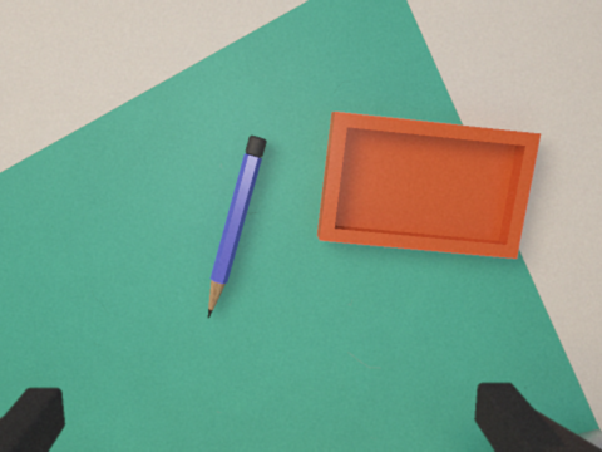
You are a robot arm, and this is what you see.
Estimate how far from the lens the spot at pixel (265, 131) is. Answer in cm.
~24.5 cm
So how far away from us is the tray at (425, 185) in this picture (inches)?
~10.0 in
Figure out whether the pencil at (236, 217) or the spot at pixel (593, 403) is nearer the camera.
the pencil at (236, 217)
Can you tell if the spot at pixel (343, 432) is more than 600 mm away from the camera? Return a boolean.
false
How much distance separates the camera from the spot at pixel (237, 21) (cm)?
~23.5 cm
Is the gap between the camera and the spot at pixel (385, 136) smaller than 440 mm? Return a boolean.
true
